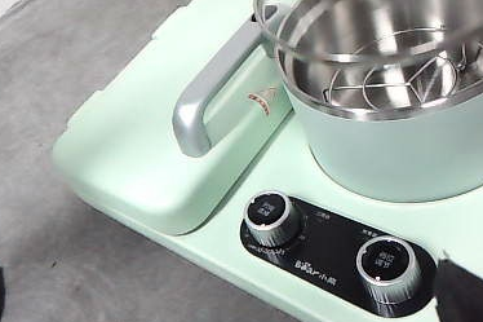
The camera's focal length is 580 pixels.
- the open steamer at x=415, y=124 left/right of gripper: right
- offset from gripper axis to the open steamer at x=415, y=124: right 10.6 cm, down 3.3 cm
